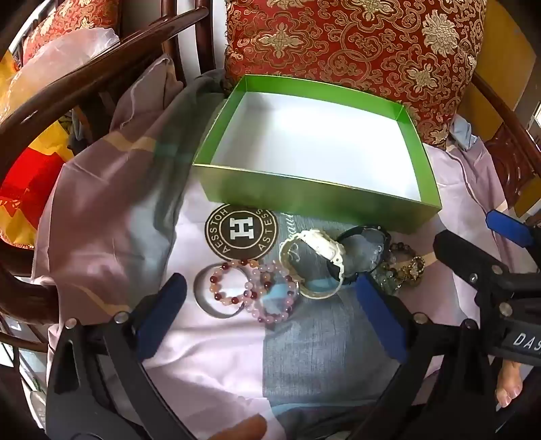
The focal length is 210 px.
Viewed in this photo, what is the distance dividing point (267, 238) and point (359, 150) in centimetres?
20.4

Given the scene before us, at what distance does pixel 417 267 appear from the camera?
0.202 meters

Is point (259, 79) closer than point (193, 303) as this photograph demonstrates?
No

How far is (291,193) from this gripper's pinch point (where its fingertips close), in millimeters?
96

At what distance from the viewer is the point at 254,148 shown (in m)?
0.292

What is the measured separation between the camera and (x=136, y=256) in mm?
192

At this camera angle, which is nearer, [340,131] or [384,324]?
[384,324]

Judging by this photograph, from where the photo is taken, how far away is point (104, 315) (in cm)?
13.7

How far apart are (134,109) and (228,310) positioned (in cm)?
23.1

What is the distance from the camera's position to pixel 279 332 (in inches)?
6.91

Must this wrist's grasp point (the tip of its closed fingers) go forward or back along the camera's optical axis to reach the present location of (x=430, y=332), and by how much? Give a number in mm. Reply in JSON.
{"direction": "back", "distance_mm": 77}

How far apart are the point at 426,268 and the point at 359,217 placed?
0.122 metres

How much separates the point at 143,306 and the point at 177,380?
154 millimetres

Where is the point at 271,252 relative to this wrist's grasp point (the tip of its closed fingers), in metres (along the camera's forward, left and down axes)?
(0.091, -0.002, 0.006)

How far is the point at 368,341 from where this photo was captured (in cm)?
17.0

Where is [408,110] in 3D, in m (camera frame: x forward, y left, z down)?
(0.266, -0.238, -0.179)

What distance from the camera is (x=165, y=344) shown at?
0.157 m

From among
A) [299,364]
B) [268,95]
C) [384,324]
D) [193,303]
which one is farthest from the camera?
[268,95]

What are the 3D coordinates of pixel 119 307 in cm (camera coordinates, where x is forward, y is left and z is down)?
(15.1, 15.1, 9.3)

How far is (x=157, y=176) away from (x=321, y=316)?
0.239 meters

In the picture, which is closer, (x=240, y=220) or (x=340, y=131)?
(x=240, y=220)

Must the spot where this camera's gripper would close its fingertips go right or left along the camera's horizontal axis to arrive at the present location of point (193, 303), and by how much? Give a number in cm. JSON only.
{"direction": "left", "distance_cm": 7.8}

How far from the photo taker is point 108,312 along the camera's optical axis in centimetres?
14.1

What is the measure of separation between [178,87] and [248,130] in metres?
0.131

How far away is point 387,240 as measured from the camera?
0.683ft

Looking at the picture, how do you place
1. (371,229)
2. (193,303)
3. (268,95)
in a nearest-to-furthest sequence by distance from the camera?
1. (193,303)
2. (371,229)
3. (268,95)

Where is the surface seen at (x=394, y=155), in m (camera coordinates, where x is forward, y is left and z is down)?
(0.290, -0.205, -0.098)
